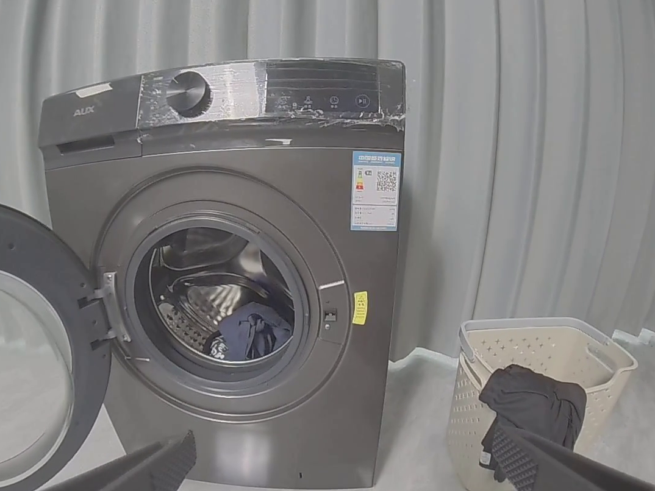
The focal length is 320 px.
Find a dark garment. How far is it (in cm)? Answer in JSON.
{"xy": [254, 331], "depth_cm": 65.0}
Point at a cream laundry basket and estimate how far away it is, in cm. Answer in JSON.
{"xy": [559, 347], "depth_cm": 74.1}
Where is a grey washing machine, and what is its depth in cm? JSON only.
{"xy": [225, 201], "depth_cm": 43.7}
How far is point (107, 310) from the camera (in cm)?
47.9
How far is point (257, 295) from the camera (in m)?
0.790
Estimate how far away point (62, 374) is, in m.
0.372
